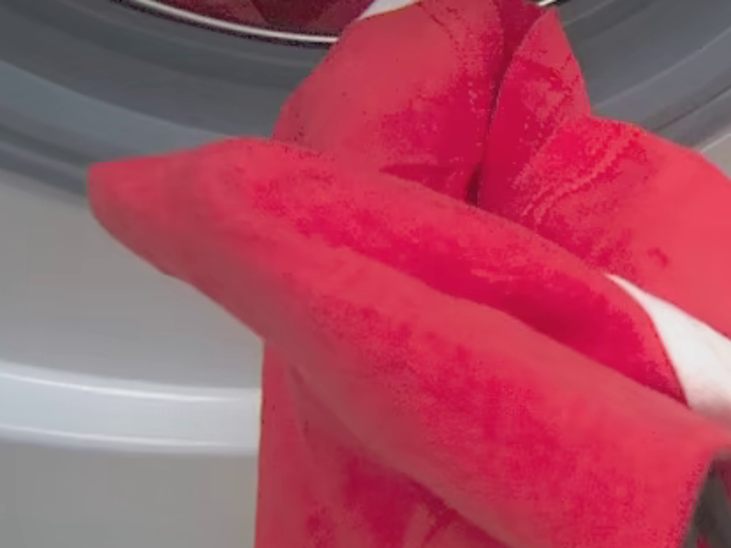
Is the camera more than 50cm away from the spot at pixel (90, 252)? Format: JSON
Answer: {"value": false}
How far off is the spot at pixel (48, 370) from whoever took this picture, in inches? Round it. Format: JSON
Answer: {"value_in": 11}
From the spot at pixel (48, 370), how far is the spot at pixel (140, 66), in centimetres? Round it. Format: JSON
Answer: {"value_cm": 9}
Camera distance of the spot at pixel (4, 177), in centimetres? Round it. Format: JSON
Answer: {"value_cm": 24}
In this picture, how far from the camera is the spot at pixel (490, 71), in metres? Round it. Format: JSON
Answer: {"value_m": 0.19}
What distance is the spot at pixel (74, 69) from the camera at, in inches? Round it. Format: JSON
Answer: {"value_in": 9}
